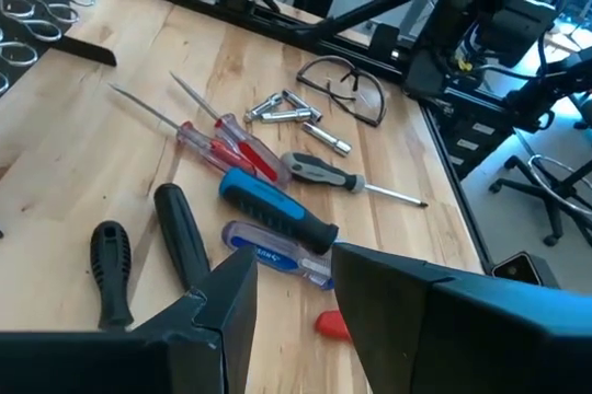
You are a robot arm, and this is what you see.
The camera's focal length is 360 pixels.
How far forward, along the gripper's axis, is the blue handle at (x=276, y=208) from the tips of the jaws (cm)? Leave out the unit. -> 21.2
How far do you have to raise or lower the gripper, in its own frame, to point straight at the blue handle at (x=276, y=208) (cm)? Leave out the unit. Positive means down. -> 6.5
